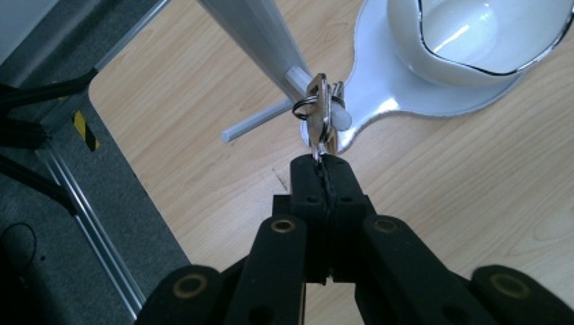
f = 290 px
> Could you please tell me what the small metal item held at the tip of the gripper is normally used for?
Opening and closing locks
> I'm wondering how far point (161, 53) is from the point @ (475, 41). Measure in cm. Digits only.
36.2
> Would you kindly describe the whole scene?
A black gripper reaches over a light wood-effect tabletop, holding keys on a metal ring beside a grey stand with a peg. A white dish with a dark rim sits on a pale, shiny base at the upper right. Dark grey carpet and a strip of black and yellow tape can be seen on the left.
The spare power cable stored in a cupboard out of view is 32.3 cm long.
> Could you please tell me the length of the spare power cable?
The spare power cable is 32.3 cm long.
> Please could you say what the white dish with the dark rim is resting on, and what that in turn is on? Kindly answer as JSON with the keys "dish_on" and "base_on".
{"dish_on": "pale shiny base", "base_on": "wooden tabletop"}
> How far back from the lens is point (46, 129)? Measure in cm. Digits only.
125.1
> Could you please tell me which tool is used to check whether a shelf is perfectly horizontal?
A spirit level
